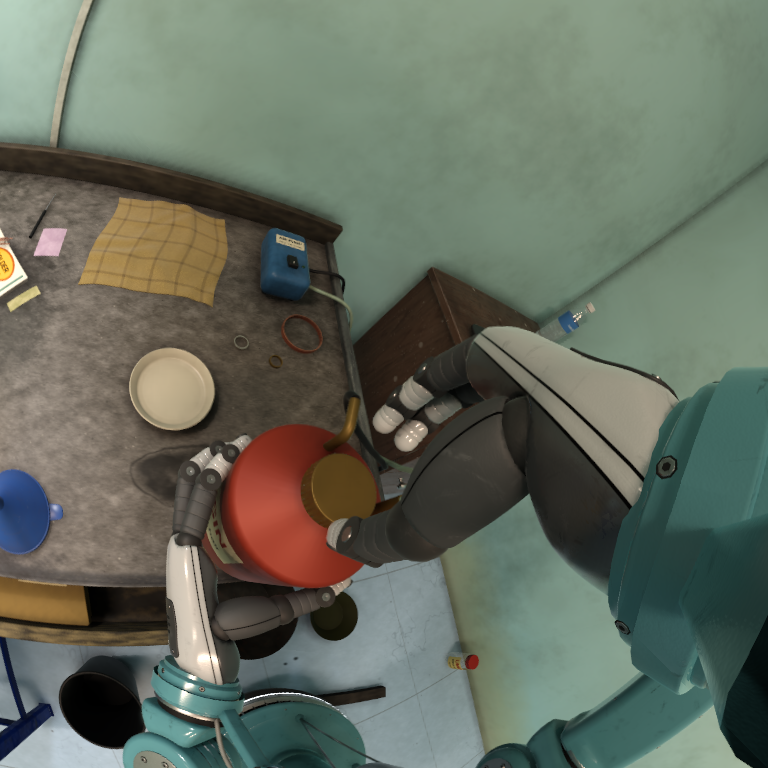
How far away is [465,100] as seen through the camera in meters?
0.43

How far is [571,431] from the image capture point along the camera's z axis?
62 millimetres

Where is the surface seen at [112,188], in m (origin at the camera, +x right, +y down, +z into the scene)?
(-0.445, -0.320, 0.378)

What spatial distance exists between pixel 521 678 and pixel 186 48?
1980 millimetres

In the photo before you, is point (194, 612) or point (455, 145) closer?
point (194, 612)

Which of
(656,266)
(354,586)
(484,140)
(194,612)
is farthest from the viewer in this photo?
(354,586)

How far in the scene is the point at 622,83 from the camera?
37.1 centimetres

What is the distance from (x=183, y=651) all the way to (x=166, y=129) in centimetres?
64.1

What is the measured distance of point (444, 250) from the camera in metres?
0.77

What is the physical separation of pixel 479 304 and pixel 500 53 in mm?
622

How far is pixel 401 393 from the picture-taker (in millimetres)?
183

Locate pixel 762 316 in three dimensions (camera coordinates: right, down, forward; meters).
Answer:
(1.094, -0.195, 0.550)

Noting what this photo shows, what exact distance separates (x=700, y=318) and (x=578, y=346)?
1.467 feet

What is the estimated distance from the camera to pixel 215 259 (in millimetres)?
459

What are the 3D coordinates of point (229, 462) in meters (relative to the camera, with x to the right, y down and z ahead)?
(-0.107, 0.054, 0.220)

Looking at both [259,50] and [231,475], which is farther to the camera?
[259,50]

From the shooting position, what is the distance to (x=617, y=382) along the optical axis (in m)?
0.06

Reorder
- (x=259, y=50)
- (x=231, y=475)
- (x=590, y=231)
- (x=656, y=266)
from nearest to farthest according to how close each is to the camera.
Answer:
(x=231, y=475) < (x=259, y=50) < (x=590, y=231) < (x=656, y=266)

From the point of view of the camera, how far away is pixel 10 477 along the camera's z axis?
0.17m

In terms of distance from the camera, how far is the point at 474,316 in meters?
0.82

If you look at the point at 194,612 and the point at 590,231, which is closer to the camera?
the point at 194,612

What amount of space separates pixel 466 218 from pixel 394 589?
1.29 meters

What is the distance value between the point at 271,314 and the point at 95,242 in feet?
0.96
